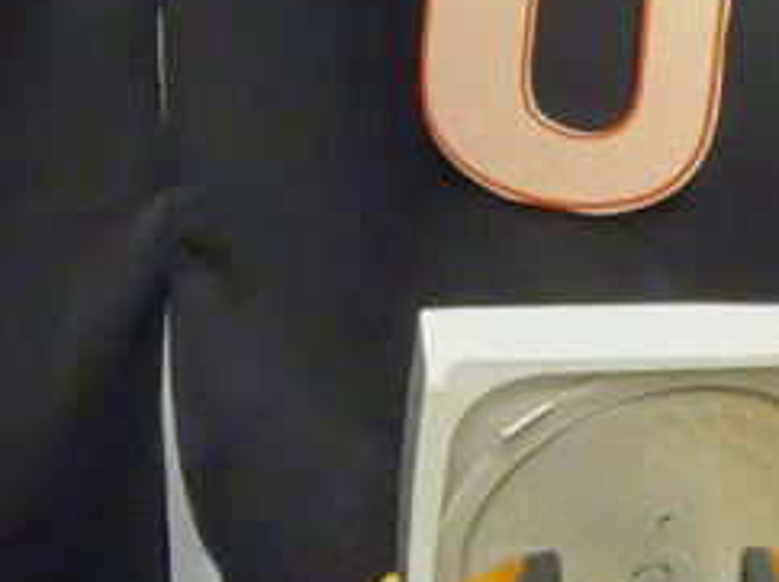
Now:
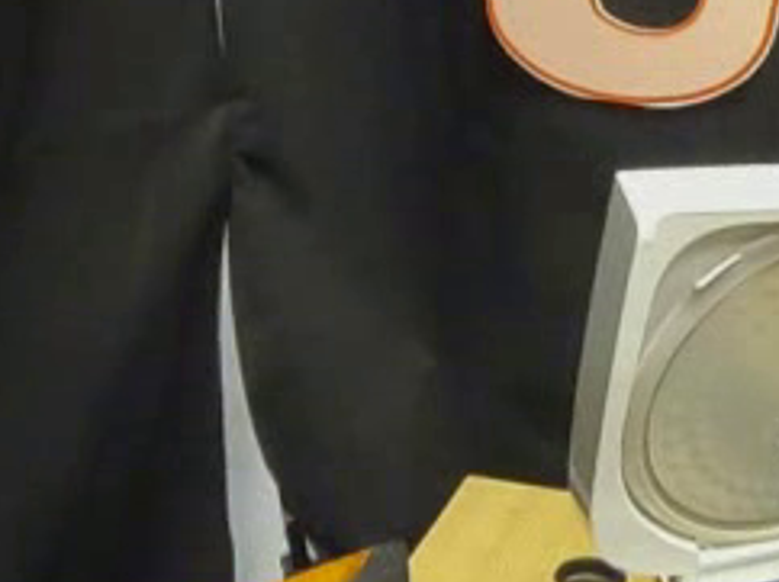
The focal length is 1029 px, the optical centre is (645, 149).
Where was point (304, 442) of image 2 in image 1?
[247, 528]
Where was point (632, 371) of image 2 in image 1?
[435, 521]
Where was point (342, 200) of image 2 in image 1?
[279, 292]
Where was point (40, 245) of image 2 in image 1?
out of view
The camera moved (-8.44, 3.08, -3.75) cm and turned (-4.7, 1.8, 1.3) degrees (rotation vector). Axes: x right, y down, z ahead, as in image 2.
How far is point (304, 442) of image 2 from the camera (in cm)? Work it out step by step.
Match in image 1: (247, 528)
Lens distortion: too large to triangulate
Depth ≈ 101.9 cm
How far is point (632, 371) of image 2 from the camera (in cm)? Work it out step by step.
Match in image 1: (435, 521)
Lens distortion: too large to triangulate
Depth ≈ 42.5 cm
